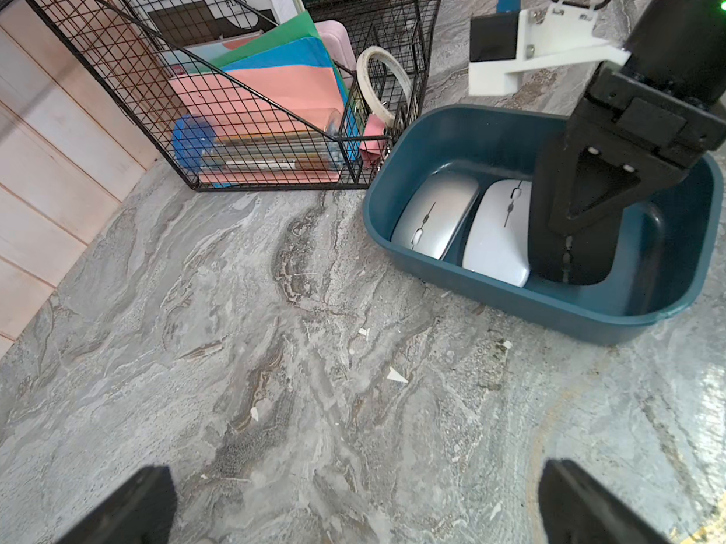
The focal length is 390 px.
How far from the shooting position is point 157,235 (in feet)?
1.656

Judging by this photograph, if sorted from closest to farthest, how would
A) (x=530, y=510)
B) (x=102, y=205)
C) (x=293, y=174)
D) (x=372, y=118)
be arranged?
(x=530, y=510) < (x=372, y=118) < (x=293, y=174) < (x=102, y=205)

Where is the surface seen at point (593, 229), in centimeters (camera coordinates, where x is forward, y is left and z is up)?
(27.5, -16.0, 2.8)

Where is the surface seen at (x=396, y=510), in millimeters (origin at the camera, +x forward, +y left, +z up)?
(288, -24, -159)

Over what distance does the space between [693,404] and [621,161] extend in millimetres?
166

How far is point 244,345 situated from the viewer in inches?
15.30

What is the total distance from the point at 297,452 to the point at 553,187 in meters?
0.273

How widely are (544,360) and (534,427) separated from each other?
48 millimetres

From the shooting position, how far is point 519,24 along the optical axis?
234mm

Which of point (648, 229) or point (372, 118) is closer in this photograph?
point (648, 229)

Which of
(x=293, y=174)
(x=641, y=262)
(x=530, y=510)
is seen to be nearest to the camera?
(x=530, y=510)

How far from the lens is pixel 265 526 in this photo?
307 mm

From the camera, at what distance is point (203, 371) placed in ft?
1.271

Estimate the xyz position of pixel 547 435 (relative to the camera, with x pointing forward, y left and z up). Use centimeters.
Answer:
(28.4, -13.0, -10.7)

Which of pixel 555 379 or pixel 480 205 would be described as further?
pixel 480 205

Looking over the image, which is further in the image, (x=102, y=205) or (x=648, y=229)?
(x=102, y=205)

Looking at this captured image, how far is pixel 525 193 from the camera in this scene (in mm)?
350

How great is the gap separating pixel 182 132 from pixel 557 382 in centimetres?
46.6

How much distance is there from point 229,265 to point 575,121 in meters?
0.360

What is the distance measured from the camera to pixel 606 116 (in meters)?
0.216

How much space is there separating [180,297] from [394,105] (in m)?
0.341

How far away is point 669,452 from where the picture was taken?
26.2cm

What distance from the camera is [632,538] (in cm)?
7.1
